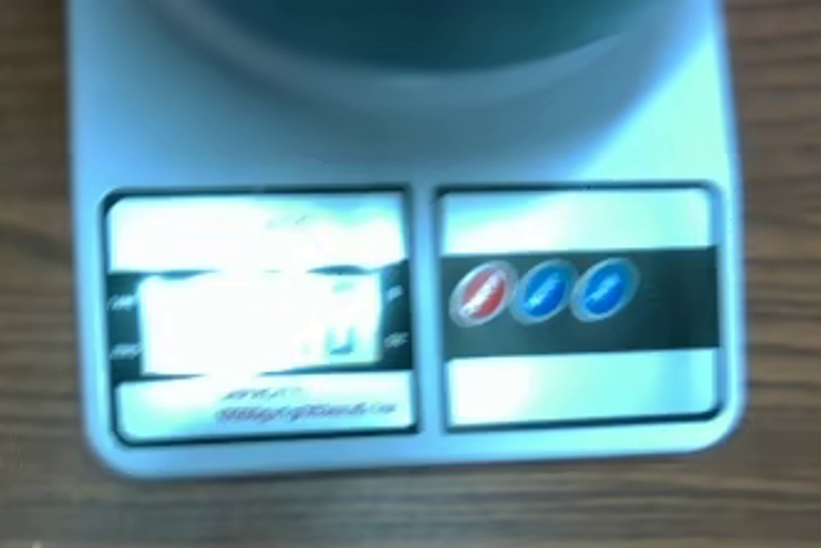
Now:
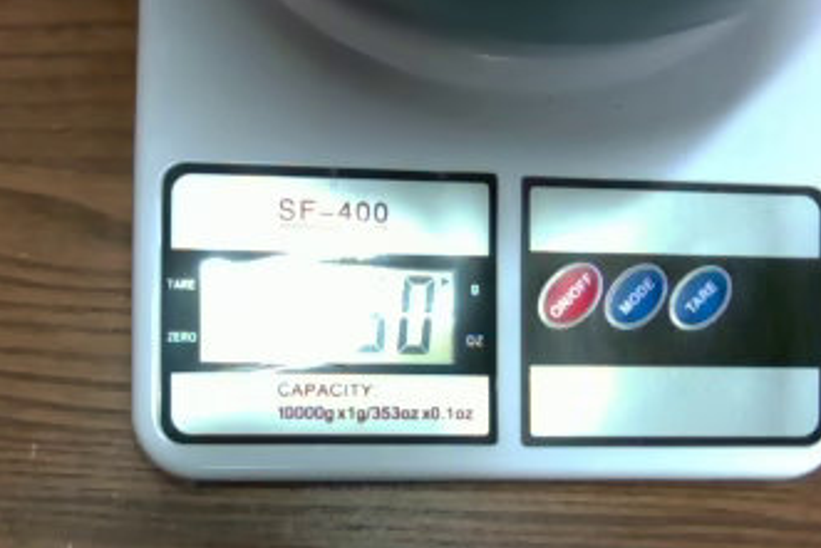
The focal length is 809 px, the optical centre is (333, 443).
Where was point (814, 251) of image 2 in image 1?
[707, 240]
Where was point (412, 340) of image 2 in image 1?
[338, 343]
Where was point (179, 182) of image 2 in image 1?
[115, 207]
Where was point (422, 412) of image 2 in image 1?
[351, 408]
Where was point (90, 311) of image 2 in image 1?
[43, 329]
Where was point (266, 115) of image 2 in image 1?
[193, 140]
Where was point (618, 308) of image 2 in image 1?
[527, 303]
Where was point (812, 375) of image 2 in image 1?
[711, 355]
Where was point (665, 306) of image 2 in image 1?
[571, 299]
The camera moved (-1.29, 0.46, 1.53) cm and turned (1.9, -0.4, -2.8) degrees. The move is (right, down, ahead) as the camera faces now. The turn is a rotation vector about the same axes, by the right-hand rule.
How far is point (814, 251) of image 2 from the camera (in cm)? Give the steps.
In image 1: (707, 240)
Lens distortion: small
Without the rotation = (707, 240) rotated by (-1.9, 0.4, 2.8) degrees = (720, 286)
Shift in x = 720 - 814 = -94 px
Pixels from centre = 720 - 333 = 387 px
Depth = (focal length * move right - pixels from centre * move ahead) / shift = (809 * (-1.29) - 387 * 1.53) / (-94) = (-1043.61 - 592.11) / (-94) = -1635.72 / (-94) = 17.4 cm
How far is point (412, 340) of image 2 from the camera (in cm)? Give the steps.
In image 1: (338, 343)
Lens distortion: small
Without the rotation = (338, 343) rotated by (-1.9, 0.4, 2.8) degrees = (348, 371)
Shift in x = 348 - 412 = -64 px
Pixels from centre = 348 - 333 = 15 px
Depth = (focal length * move right - pixels from centre * move ahead) / shift = (809 * (-1.29) - 15 * 1.53) / (-64) = (-1043.61 - 22.95) / (-64) = -1066.56 / (-64) = 16.7 cm
